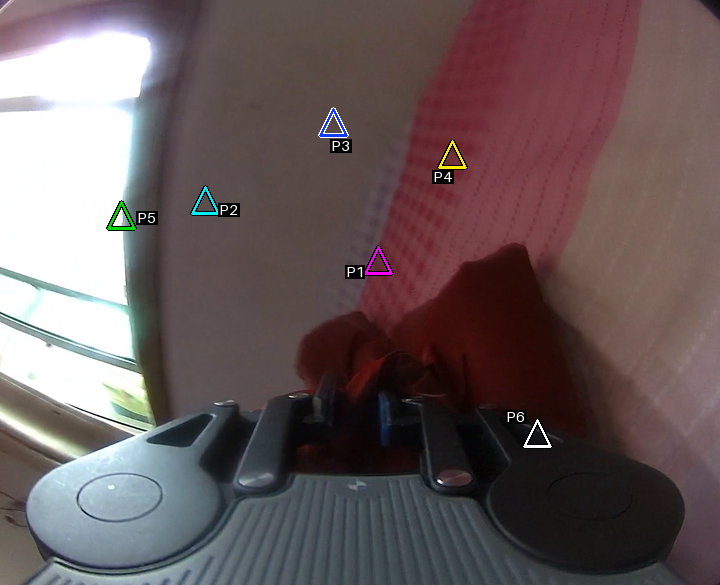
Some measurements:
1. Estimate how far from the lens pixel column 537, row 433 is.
7.0cm
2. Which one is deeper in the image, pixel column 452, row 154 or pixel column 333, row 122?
Pixel column 333, row 122
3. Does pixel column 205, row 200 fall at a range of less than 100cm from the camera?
Yes
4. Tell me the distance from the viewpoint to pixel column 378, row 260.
49.8cm
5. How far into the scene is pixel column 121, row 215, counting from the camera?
45.3cm
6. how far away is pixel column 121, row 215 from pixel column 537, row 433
61.7cm
